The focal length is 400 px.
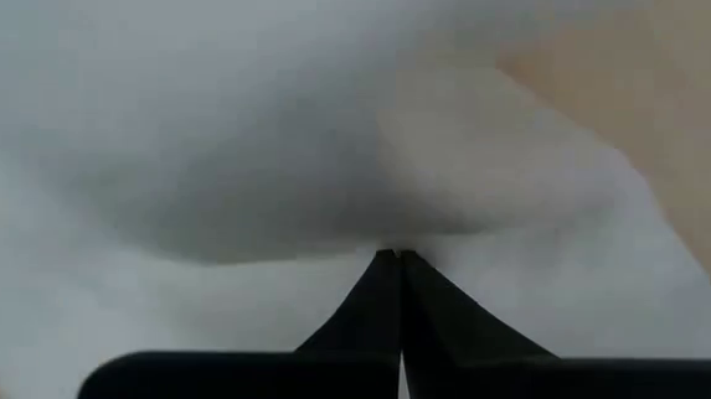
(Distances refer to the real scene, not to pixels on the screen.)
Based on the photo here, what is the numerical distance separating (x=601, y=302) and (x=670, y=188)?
0.125ft

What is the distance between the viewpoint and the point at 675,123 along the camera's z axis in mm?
95

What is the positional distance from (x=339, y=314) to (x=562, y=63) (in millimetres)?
80

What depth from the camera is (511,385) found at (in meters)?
0.041

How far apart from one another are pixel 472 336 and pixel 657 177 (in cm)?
7.6

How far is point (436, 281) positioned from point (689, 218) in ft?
0.241

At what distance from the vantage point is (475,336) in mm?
61

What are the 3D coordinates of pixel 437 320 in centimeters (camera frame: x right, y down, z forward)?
(1.4, 2.0, 6.7)

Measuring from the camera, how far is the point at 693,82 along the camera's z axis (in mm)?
92

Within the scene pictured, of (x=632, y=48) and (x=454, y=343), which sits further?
(x=632, y=48)

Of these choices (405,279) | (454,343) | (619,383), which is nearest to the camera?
(619,383)

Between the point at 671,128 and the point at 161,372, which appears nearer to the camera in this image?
the point at 161,372

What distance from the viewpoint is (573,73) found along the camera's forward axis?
0.319ft

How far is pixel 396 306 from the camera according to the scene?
7.1cm

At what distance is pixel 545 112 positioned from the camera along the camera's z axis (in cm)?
10.0

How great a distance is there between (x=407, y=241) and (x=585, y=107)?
0.191ft

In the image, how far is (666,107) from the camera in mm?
95

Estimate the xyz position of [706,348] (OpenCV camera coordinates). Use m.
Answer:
(0.098, 0.042, 0.111)

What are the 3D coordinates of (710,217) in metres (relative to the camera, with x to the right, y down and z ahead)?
(0.090, 0.005, 0.101)

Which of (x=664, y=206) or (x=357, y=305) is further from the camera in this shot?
(x=664, y=206)

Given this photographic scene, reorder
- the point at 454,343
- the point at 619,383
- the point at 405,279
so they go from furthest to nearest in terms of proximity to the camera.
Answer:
the point at 405,279 → the point at 454,343 → the point at 619,383

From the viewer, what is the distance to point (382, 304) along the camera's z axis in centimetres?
7.1
